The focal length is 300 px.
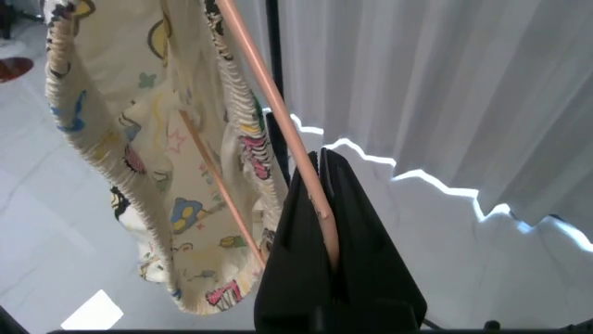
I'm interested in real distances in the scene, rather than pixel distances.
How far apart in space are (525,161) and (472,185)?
1.024 feet

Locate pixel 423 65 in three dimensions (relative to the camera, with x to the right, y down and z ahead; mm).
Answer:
(492, -388, 1144)

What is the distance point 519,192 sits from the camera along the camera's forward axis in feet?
4.064

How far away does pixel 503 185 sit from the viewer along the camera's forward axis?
4.075 feet

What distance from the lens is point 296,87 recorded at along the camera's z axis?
5.440 ft

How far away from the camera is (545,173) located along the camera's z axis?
3.647 ft

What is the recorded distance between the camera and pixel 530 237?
1.252 m

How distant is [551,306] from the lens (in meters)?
1.076

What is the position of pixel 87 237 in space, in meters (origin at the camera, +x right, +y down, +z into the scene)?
(-0.930, 0.319, 1.327)

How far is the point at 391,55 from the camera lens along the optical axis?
120.6cm

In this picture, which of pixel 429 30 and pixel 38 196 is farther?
pixel 38 196

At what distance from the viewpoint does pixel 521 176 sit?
46.74 inches

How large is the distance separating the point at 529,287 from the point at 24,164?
247.9 cm

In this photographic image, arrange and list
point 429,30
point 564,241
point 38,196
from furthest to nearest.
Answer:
1. point 38,196
2. point 564,241
3. point 429,30

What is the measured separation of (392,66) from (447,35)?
247mm

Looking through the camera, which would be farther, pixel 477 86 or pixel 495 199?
pixel 495 199

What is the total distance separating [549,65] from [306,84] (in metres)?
1.009

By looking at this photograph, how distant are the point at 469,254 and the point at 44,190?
2.022 m

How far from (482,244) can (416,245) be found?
27.3cm

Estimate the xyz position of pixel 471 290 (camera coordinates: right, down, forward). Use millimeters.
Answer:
(665, 470, 1124)

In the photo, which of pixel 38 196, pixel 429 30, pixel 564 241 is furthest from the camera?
pixel 38 196

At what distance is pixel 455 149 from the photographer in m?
1.342

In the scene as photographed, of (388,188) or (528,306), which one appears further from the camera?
(388,188)
